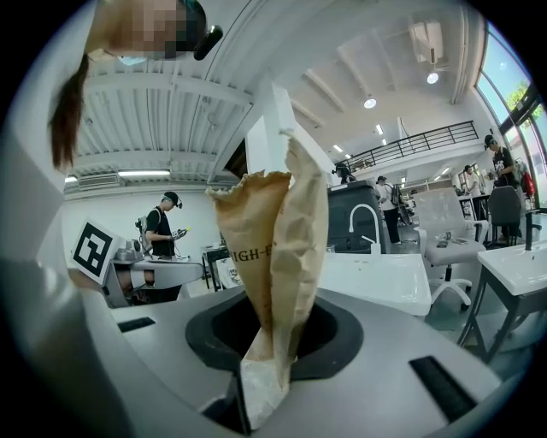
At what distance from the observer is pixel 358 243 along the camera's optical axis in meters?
0.909

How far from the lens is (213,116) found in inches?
64.92

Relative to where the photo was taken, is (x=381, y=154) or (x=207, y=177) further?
(x=381, y=154)

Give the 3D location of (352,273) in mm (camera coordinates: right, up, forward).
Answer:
(470, -322, 676)

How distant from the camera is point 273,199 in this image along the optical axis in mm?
66

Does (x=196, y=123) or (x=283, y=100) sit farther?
(x=196, y=123)

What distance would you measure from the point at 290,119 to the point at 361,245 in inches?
52.10

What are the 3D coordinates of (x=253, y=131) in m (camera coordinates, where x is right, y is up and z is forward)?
(-0.353, 1.490, 1.913)

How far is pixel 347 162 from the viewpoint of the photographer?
5.490 meters

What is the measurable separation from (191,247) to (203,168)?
2.284 metres

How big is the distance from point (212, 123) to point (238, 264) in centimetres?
256.5

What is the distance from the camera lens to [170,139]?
1.826m

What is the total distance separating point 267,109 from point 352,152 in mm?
5783

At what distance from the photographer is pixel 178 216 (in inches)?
128.05

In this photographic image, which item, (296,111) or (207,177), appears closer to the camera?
(207,177)

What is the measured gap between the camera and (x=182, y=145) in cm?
211.0

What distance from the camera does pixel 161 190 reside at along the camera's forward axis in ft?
10.018
